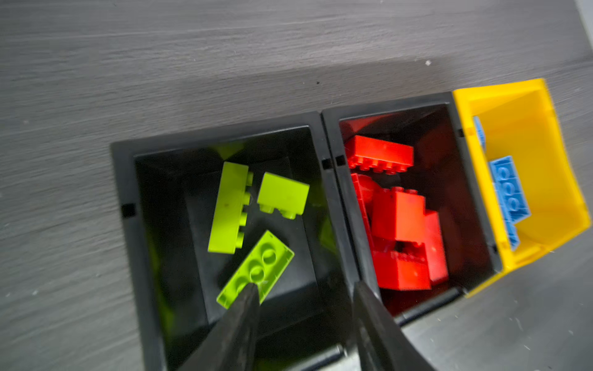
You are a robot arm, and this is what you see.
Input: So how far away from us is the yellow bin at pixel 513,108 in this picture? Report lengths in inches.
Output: Somewhere near 8.8 in.
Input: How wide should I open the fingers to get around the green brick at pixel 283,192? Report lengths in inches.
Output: Around 0.8 in, I'd say.
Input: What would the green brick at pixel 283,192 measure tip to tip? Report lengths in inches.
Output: 1.2 in or so.
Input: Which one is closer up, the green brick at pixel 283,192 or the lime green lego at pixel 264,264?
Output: The green brick sits closer.
